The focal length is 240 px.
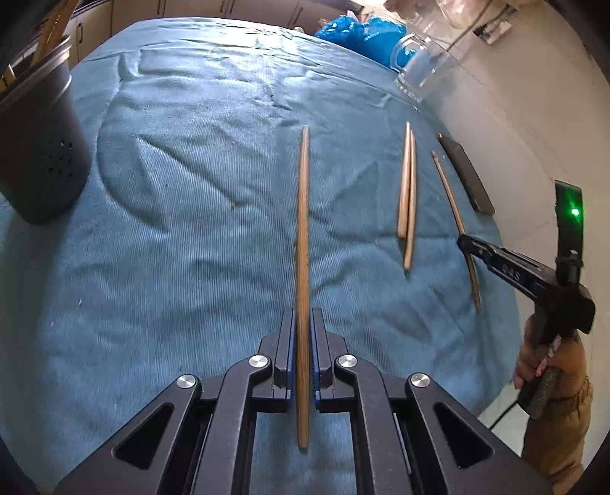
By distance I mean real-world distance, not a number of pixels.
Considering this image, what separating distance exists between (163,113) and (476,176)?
0.483 meters

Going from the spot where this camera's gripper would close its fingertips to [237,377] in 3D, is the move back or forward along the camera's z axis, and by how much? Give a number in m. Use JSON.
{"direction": "back", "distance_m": 0.065}

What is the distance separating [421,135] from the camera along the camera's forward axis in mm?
308

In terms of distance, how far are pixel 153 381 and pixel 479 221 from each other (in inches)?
16.35

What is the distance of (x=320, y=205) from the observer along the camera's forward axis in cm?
16.8

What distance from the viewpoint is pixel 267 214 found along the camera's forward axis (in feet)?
0.488

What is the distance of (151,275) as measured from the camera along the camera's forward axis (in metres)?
0.107

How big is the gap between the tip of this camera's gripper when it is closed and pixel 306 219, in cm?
6.4

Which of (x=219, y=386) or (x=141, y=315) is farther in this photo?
(x=141, y=315)

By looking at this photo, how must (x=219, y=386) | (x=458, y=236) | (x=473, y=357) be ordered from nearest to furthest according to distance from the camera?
1. (x=219, y=386)
2. (x=473, y=357)
3. (x=458, y=236)

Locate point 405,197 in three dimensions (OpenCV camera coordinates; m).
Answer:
(0.100, -0.056, 0.208)

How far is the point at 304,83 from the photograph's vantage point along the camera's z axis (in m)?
0.236

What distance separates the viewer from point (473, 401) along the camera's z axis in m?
0.159

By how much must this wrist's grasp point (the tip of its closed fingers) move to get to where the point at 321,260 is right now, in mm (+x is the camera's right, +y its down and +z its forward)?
(12, -31, 21)

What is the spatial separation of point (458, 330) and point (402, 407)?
0.565 ft

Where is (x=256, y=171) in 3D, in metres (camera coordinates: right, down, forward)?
(-0.033, -0.059, 0.158)

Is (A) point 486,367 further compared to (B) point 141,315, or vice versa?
(A) point 486,367

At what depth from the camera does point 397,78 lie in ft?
1.273

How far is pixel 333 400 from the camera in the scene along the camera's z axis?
0.203 feet

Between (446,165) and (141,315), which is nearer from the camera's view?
(141,315)

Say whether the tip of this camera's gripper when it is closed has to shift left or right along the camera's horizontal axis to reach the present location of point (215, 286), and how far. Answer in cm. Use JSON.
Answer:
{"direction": "left", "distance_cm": 4.7}

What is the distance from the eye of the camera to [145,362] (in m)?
0.090

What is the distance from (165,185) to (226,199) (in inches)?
1.70

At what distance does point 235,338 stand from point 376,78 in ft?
1.632

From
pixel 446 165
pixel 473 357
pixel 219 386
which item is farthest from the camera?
pixel 446 165

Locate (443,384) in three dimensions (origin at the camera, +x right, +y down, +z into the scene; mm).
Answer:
(121, 112, 152)
